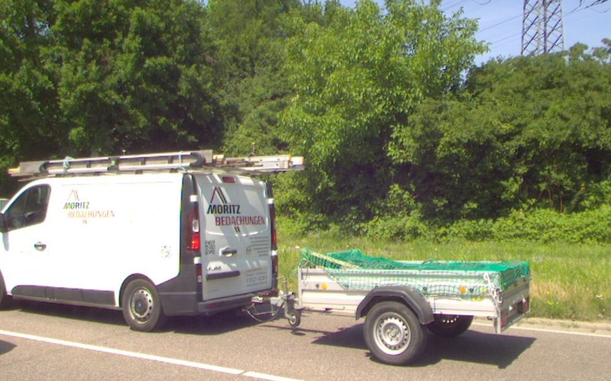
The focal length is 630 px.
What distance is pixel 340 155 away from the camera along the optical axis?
64.3ft

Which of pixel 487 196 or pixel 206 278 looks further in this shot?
pixel 487 196

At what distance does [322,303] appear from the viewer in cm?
660

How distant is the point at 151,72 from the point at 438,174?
11.9 metres

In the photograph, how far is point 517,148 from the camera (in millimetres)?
17656

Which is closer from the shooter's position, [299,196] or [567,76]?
[567,76]

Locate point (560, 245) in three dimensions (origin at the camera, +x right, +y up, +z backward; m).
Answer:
(6.41, -1.34, -15.74)

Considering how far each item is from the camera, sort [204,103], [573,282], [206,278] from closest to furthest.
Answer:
1. [206,278]
2. [573,282]
3. [204,103]

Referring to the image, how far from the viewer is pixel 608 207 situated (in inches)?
677

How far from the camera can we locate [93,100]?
906 inches

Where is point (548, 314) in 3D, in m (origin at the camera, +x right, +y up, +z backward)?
(3.26, -1.60, -8.39)

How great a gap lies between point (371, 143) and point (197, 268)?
45.6 ft

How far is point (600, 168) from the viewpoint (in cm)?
1924

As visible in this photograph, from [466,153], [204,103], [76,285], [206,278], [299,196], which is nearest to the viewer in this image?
[206,278]

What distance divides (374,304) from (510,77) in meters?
14.9

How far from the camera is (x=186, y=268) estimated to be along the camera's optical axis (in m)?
7.26

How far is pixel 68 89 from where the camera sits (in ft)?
73.5

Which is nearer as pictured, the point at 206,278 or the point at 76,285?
the point at 206,278

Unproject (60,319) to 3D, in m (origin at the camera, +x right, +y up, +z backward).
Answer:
(-3.29, -1.67, -8.33)

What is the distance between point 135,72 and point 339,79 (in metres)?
8.82

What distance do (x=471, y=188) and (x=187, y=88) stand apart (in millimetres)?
12152

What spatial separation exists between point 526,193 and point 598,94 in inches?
130

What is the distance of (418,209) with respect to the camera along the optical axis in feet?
62.0
